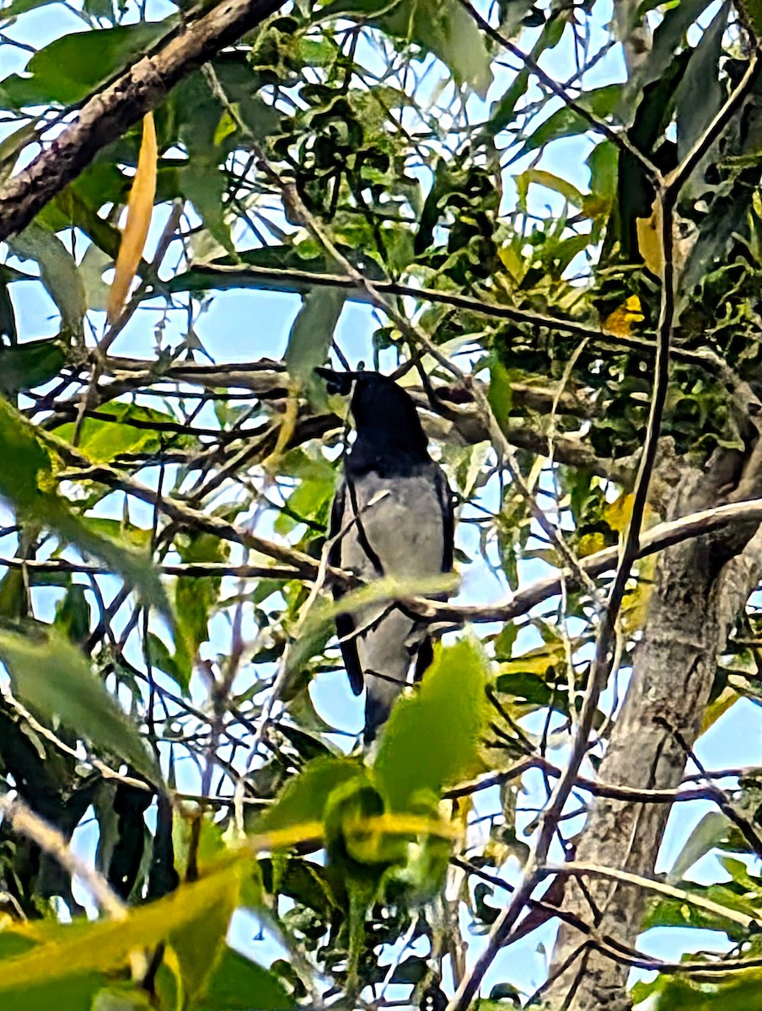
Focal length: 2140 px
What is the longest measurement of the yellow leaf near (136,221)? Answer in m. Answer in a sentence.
The longest visible dimension of the yellow leaf near (136,221) is 0.103 meters.
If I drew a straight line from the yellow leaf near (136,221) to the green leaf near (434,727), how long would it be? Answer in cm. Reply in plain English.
Straight-line distance, the yellow leaf near (136,221) to the green leaf near (434,727): 32.8 centimeters.
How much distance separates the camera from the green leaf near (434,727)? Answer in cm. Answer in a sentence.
The green leaf near (434,727) appears at a camera distance of 82.6 centimeters.
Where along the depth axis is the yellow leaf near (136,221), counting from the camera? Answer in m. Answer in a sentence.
In this image, the depth of the yellow leaf near (136,221) is roughly 1.025 meters.
